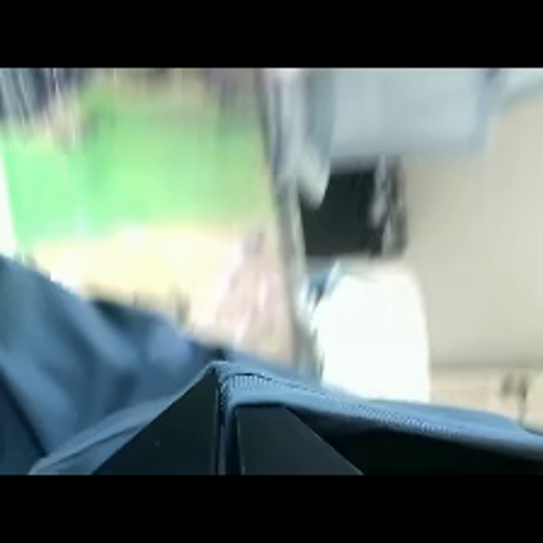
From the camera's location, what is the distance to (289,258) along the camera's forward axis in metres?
0.889

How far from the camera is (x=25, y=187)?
478 millimetres

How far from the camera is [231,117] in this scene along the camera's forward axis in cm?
76.4

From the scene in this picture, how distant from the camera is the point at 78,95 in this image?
1.748 feet

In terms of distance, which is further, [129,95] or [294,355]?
[294,355]

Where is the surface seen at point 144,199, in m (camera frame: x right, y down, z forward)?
(-0.112, -0.084, 0.603)

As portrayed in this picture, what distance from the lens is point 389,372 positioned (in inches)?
50.99

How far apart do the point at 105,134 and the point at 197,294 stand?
0.206m

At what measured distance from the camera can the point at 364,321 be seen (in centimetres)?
119.7

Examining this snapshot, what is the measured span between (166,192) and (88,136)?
11.6 centimetres

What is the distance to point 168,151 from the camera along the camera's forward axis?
64.4 centimetres

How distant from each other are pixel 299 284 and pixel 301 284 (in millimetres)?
13

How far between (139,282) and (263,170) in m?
0.321

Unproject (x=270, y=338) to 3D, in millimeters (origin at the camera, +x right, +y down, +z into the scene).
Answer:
(25, 80, 815)

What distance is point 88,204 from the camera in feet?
1.761

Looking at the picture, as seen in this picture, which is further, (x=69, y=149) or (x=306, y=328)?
(x=306, y=328)

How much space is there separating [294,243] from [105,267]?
41.7 cm

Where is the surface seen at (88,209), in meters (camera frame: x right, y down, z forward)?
(-0.151, -0.066, 0.536)

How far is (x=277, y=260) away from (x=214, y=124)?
222mm

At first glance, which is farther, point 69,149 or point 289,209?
point 289,209

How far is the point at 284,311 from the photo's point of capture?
86.0 centimetres
